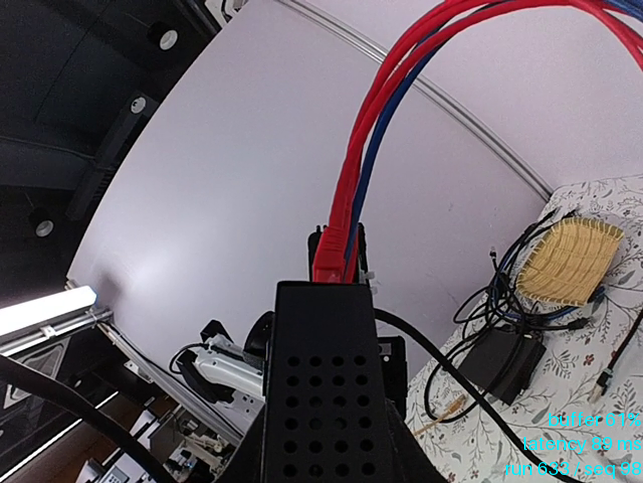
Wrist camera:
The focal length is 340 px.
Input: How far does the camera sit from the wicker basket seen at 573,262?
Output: about 46.3 centimeters
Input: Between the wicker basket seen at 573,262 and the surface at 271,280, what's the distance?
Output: about 63.6 centimeters
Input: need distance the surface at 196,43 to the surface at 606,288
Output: about 330.9 centimeters
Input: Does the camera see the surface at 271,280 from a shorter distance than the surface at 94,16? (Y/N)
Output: Y
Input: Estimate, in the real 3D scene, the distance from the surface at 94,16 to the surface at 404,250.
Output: about 289.6 centimeters
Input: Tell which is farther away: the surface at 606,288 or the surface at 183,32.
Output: the surface at 183,32
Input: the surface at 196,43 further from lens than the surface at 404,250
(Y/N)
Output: Y
